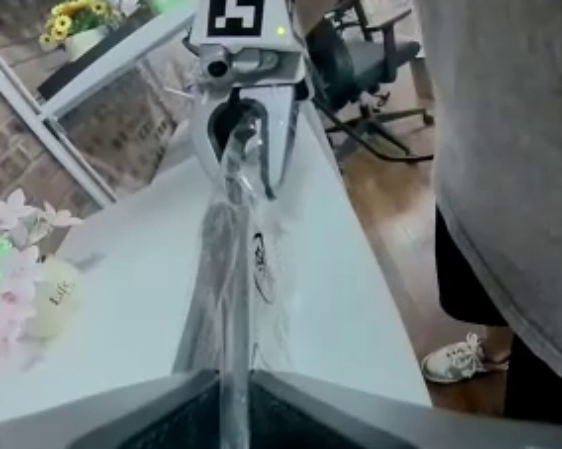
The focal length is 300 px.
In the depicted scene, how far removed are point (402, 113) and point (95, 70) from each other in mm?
1617

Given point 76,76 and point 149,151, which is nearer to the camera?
point 76,76

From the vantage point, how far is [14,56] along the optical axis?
557 mm

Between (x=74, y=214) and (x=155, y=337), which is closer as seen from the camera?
(x=155, y=337)

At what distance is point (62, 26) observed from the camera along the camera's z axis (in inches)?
19.48

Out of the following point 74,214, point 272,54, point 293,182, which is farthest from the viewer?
point 74,214

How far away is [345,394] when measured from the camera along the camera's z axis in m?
0.087

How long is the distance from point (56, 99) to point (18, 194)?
38.5 centimetres

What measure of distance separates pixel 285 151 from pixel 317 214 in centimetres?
9.7

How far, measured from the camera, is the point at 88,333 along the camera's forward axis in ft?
1.064

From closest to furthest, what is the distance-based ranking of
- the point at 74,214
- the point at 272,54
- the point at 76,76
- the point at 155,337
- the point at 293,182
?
1. the point at 272,54
2. the point at 155,337
3. the point at 293,182
4. the point at 76,76
5. the point at 74,214

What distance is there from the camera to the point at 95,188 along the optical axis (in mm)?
689

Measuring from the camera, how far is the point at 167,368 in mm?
251

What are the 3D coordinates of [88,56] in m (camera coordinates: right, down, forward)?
(-0.427, -0.390, 0.533)

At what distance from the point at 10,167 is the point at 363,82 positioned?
1.332 metres

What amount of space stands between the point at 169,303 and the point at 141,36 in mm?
532

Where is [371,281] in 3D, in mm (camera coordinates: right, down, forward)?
(75, 47, 246)

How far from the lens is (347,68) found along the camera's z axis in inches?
47.60

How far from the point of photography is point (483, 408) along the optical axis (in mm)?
698

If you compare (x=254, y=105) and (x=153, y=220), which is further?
(x=153, y=220)

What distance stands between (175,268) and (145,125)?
107.2cm

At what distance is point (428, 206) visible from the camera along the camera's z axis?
1.304 meters

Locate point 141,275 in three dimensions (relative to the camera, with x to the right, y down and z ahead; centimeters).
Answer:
(-18.7, 7.1, 37.0)
